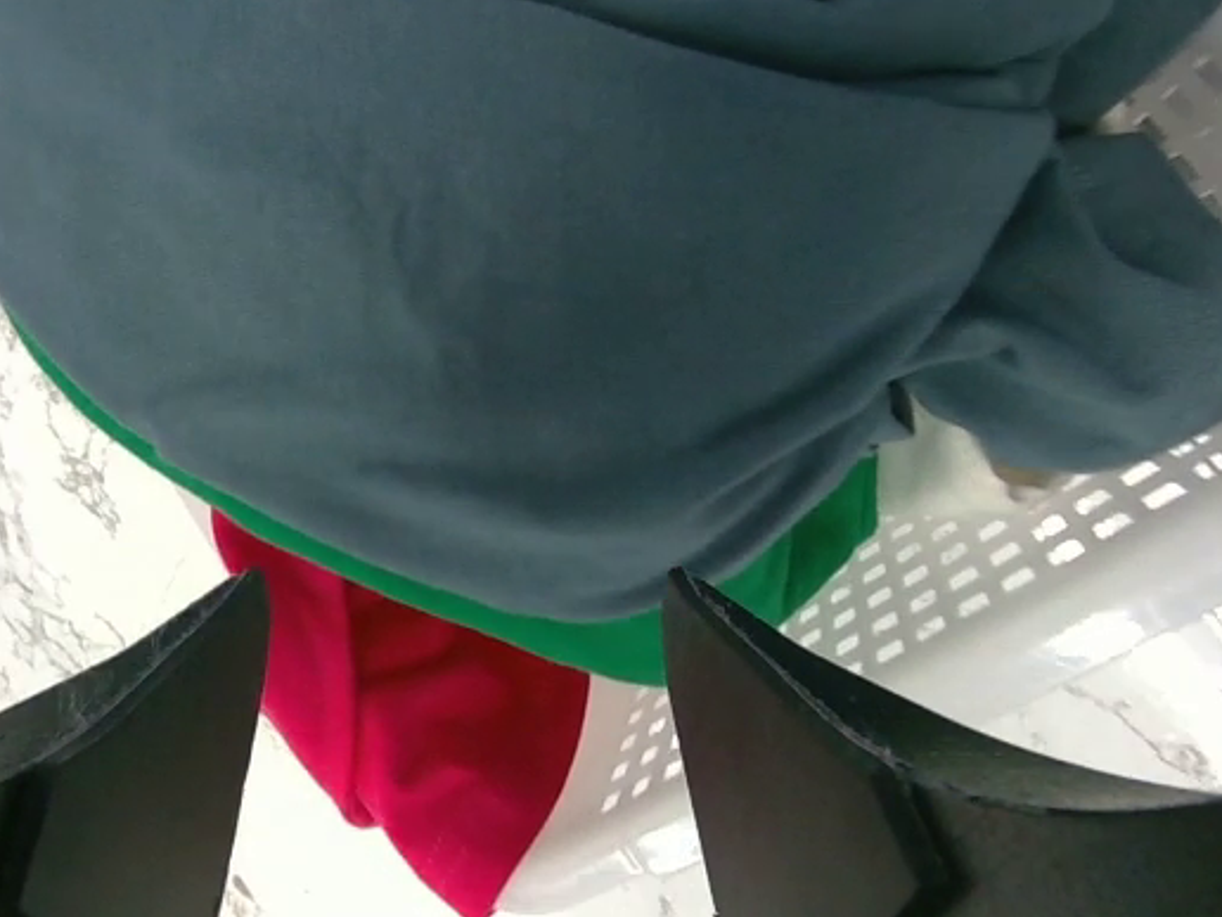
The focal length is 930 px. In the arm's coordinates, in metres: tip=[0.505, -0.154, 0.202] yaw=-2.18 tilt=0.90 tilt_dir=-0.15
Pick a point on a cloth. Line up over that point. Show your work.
Cloth: pixel (439, 733)
Where the gripper would land: (545, 564)
Gap right in the picture ~ -0.055 m
Gap up in the picture ~ -0.061 m
Picture right, in the arm's axes = (cos(yaw), sin(yaw)) = (cos(-2.18), sin(-2.18)) = (-0.572, -0.820)
Picture up, in the arm's axes = (-sin(yaw), cos(yaw)) = (0.820, -0.572)
Move = gap right * picture right + gap up * picture up = -0.055 * (-0.572, -0.820) + (-0.061) * (0.820, -0.572) = (-0.019, 0.080) m
Target = tip + move = (0.505, -0.154) + (-0.019, 0.080) = (0.486, -0.074) m
Length of the move = sqrt((-0.019)**2 + 0.080**2) = 0.082 m
Already lined up (within 0.02 m)? 0.082 >= 0.02, so no
